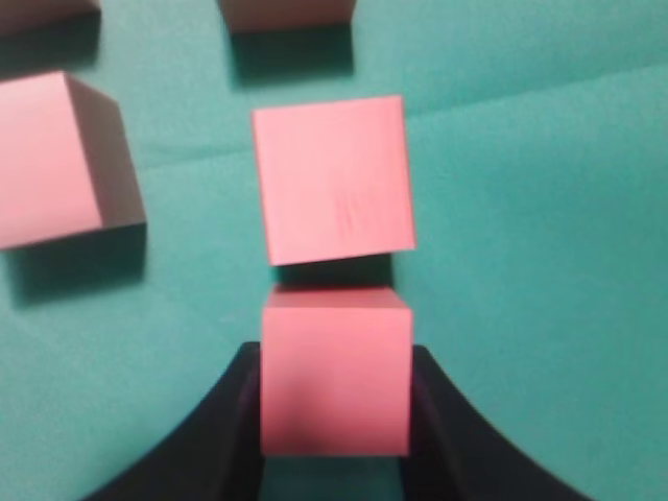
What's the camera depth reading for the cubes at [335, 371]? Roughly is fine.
10cm
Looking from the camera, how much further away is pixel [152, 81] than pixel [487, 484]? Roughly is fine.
6cm
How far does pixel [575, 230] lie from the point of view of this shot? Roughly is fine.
14cm
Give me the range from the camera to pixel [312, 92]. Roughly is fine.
13cm
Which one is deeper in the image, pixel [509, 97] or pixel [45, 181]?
pixel [509, 97]
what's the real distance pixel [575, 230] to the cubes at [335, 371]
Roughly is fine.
8cm
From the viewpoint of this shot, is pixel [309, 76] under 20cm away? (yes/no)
yes
